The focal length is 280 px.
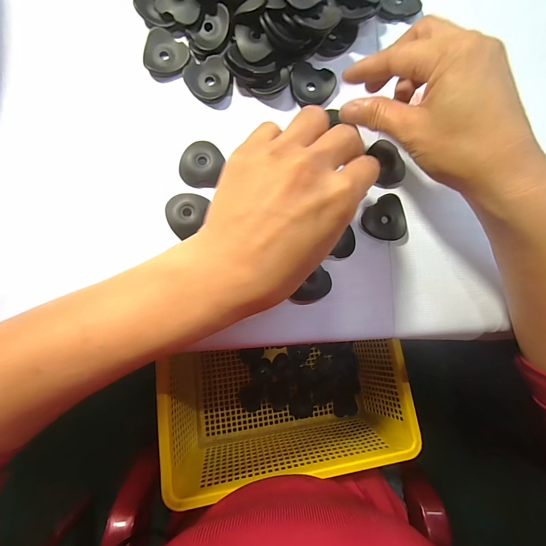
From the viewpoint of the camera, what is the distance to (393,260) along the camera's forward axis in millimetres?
222

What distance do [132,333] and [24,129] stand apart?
229 millimetres

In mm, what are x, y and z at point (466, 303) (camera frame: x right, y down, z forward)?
(155, 25, 223)

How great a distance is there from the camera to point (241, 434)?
0.404m

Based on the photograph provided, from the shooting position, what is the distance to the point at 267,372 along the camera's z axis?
0.425 m

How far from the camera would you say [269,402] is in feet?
1.368

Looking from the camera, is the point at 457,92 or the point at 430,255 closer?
the point at 457,92

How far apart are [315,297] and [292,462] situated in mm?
240

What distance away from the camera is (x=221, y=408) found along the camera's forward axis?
0.409 meters

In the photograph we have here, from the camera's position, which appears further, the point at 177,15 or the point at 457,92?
the point at 177,15

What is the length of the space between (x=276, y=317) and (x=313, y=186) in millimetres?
116

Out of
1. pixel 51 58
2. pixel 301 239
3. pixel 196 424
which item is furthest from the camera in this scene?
pixel 196 424

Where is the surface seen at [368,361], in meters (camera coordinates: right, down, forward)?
(0.142, 0.131, 0.415)

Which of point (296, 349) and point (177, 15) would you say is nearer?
point (177, 15)

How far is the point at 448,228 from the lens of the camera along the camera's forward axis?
0.732 ft

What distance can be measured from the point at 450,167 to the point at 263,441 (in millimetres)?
387

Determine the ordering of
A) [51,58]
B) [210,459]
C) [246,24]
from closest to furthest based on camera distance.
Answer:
[246,24] → [51,58] → [210,459]

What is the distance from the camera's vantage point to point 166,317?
0.434ft

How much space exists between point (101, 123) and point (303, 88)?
210mm

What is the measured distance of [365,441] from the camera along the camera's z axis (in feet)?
1.184

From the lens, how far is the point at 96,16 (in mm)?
266

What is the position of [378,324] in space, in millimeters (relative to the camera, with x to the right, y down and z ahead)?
(83, 41, 219)

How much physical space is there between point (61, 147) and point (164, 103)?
0.125 m
